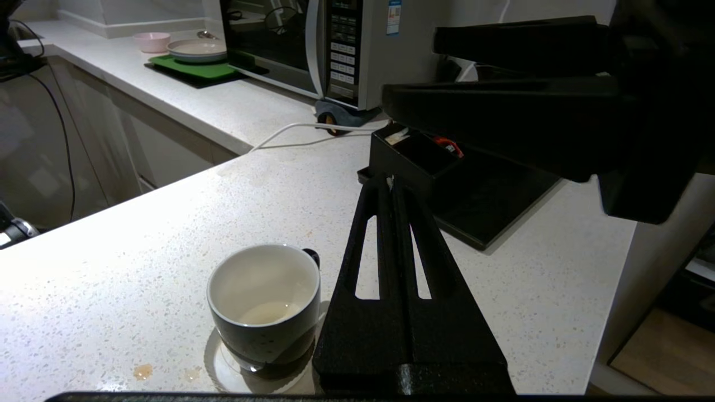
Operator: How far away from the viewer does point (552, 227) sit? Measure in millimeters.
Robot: approx. 530 mm
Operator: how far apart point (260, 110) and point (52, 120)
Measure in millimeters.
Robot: approx. 1021 mm
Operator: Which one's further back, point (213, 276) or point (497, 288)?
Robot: point (497, 288)
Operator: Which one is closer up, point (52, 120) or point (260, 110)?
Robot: point (260, 110)
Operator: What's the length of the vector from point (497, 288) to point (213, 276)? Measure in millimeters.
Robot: approx. 316 mm
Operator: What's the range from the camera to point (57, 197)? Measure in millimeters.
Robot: approx. 1441 mm
